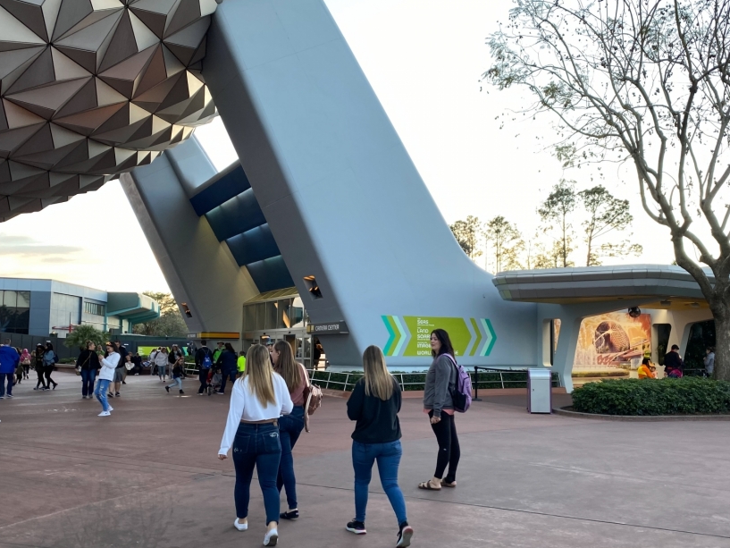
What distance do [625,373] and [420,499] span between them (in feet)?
85.2

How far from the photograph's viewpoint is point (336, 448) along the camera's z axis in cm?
1071

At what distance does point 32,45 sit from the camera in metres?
17.6

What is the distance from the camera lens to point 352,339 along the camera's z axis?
2228 centimetres

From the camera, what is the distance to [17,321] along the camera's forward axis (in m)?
71.6

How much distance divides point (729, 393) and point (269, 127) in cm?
1490

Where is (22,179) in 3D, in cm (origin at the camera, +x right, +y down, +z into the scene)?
(-1249, -344, 2615)

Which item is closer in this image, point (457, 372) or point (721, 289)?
point (457, 372)

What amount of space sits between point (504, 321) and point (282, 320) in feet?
40.1

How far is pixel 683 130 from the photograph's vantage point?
54.0 feet

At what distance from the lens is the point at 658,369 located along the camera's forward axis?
109 feet

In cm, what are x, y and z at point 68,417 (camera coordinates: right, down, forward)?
(-650, 315, 1548)

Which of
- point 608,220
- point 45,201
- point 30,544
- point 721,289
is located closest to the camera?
point 30,544

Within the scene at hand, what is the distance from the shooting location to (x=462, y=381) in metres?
7.94

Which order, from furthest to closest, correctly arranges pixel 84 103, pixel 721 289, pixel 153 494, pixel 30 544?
1. pixel 84 103
2. pixel 721 289
3. pixel 153 494
4. pixel 30 544

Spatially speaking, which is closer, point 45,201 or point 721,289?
point 721,289

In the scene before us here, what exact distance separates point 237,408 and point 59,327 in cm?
7364

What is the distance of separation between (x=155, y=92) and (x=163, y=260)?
53.3 feet

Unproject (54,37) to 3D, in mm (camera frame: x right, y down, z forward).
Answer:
(-7606, -5772, 17610)

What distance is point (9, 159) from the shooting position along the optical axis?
946 inches

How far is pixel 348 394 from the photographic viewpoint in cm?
2175

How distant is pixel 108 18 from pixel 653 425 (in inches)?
633

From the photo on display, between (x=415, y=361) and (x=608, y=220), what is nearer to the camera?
(x=415, y=361)
